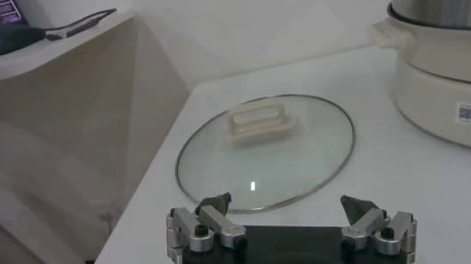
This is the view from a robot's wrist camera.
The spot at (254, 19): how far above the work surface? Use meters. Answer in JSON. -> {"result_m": 0.113}
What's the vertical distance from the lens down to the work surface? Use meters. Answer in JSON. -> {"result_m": 0.266}
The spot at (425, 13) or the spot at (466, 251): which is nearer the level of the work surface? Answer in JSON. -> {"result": "spot at (466, 251)"}
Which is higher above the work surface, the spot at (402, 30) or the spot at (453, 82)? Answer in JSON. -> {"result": "spot at (402, 30)"}
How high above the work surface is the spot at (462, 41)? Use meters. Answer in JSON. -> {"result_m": 0.137}
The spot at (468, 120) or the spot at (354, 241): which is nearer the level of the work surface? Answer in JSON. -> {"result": "spot at (468, 120)"}
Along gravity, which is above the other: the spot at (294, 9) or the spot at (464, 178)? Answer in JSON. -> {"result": "spot at (294, 9)"}
